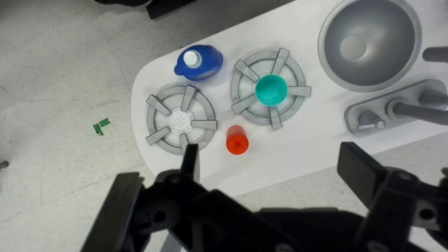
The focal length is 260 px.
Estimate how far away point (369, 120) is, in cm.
42.9
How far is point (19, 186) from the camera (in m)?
1.056
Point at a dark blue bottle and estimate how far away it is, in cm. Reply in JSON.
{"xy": [200, 60], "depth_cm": 36.0}
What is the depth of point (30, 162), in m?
1.033
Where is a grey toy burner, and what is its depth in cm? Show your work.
Location: (182, 123)
Edge pixels: (147, 119), (216, 120)
Apparent size = sqrt((216 - 147)^2 + (120 - 119)^2) = 69 px
Actual size ≈ 13.2 cm
Distance = focal length * actual size / apparent size = 260 * 13.2 / 69 = 49.7 cm
